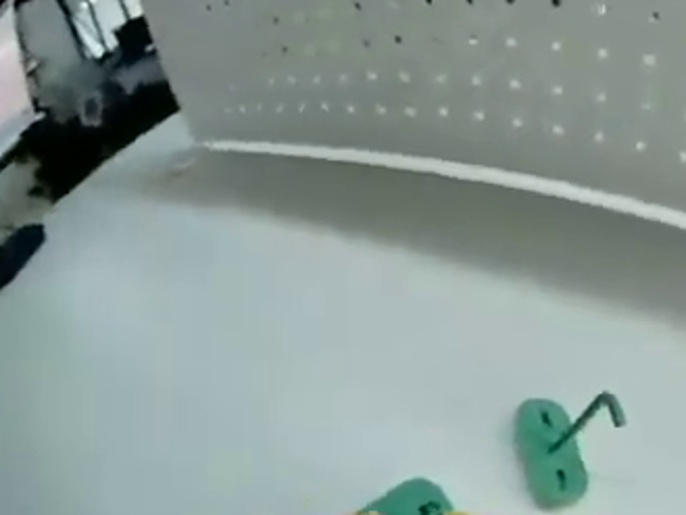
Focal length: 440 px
- the white perforated mounting plate at x=611, y=23 z distance from camera: 7 inches
- the green hook assembly at x=553, y=445 z distance from camera: 5 inches
- point x=580, y=322 z distance from camera: 7 inches
- point x=397, y=372 z distance from camera: 8 inches
- point x=326, y=292 z distance from camera: 10 inches
- point x=109, y=261 z distance from camera: 14 inches
- front-most of point x=347, y=443, point x=92, y=242: point x=347, y=443
- point x=163, y=372 observed depth: 9 inches
